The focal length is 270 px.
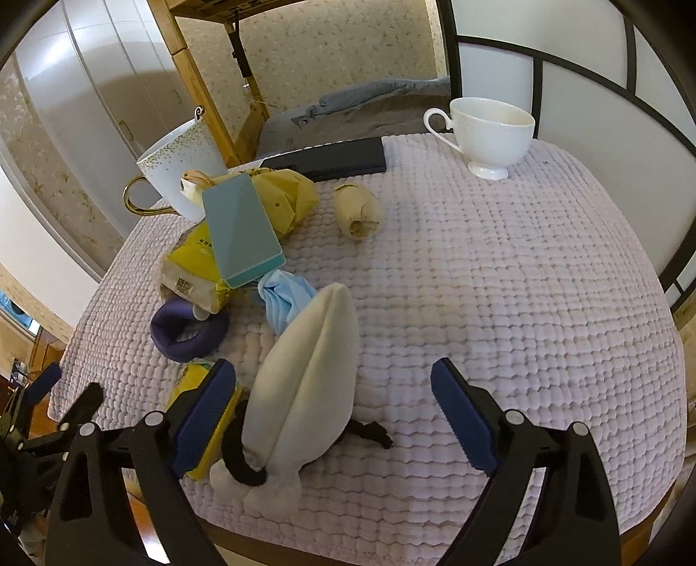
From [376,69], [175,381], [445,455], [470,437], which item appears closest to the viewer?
[470,437]

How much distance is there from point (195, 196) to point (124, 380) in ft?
0.616

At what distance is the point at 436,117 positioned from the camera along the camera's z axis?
98.6 cm

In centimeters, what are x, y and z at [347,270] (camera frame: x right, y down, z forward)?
(0.8, -1.7, 19.8)

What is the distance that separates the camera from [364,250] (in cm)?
20.6

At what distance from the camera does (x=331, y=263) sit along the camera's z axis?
0.206 meters

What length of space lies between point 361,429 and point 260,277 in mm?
108

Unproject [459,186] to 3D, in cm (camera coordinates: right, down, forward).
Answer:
(11.8, -10.2, 22.6)

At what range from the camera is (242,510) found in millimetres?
115

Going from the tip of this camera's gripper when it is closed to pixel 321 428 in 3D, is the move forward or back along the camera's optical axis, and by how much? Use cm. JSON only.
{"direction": "back", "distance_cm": 2.3}

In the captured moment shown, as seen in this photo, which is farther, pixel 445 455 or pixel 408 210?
pixel 408 210

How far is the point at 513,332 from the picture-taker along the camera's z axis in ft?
0.461

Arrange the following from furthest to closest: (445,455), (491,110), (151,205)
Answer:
(151,205) > (491,110) > (445,455)

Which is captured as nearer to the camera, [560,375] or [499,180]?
[560,375]

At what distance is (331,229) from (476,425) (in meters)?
0.192

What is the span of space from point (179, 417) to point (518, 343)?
0.577 feet

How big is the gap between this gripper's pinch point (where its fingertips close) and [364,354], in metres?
0.033

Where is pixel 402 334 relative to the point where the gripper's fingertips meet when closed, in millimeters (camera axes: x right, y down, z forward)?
(39, -11, 31)

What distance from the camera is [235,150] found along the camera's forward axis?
1.028 meters

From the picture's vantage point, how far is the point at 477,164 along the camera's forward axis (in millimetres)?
222

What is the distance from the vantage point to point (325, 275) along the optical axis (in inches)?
7.89

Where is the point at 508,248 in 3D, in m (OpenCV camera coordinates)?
(0.133, -0.034, 0.174)

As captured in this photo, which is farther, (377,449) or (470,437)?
(377,449)

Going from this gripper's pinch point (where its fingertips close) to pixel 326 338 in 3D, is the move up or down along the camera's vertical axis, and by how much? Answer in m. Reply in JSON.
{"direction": "up", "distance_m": 0.019}

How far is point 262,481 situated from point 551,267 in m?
0.231

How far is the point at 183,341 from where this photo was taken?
178mm

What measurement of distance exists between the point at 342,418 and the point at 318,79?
2.563 meters
